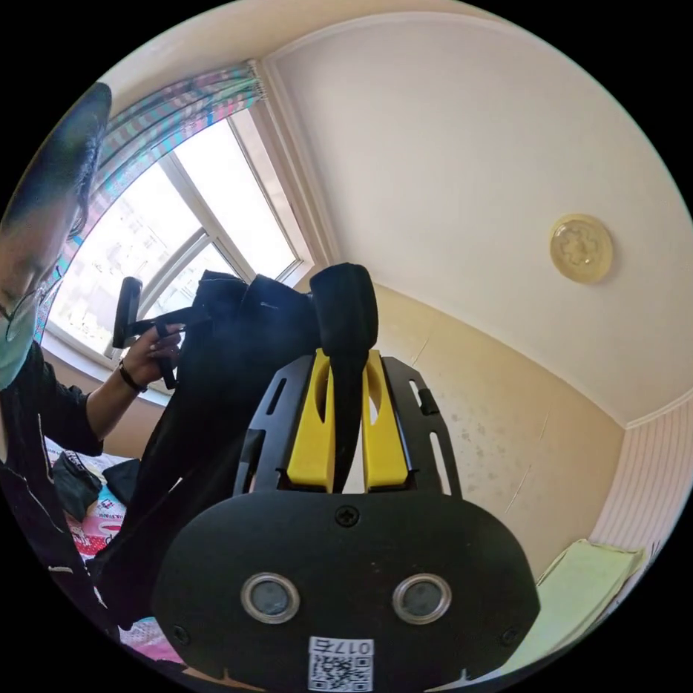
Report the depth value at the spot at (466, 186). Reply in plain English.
Depth: 0.88 metres.

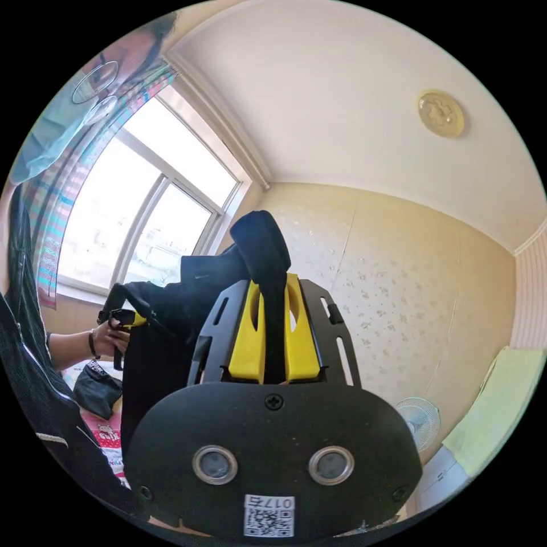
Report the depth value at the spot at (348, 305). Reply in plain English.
Depth: 1.34 metres.

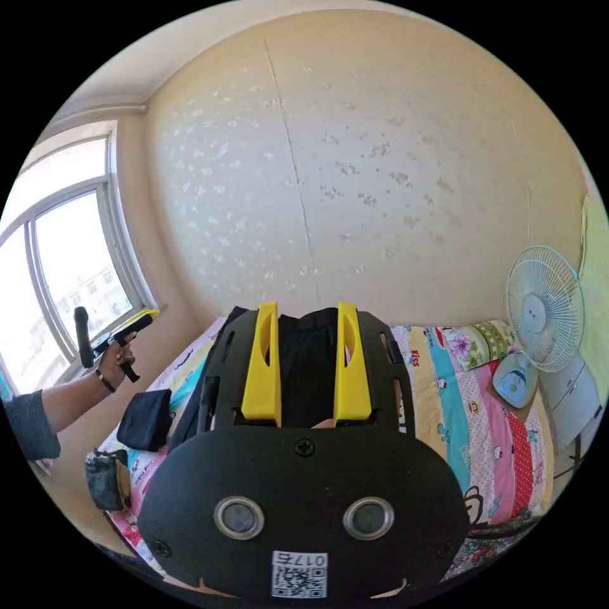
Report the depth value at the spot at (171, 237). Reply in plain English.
Depth: 1.17 metres.

